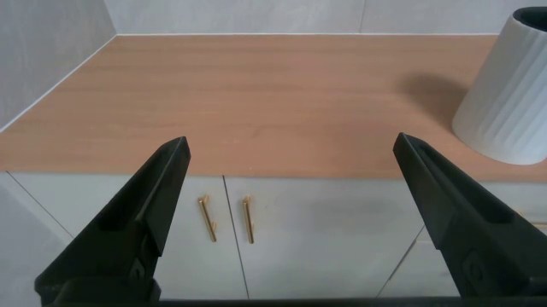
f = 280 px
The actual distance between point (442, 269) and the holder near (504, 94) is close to 55.2 cm.
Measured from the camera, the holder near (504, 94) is 40.3 cm away.
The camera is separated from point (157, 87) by 64.5 cm.
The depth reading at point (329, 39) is 84.8 cm.
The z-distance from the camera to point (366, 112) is 55.8 cm.
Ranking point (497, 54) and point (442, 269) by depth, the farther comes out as point (442, 269).
